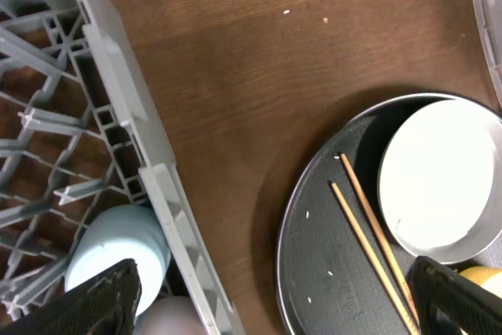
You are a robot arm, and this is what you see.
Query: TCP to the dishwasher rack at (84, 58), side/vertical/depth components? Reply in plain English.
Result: That's 6.9 inches to the left, 1.5 inches up and 8.5 inches forward.
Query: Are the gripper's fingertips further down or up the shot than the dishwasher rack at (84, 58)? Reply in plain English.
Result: In the shot, the gripper's fingertips appear further down.
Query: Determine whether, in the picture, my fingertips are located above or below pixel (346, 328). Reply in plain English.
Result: In the picture, the fingertips are above pixel (346, 328).
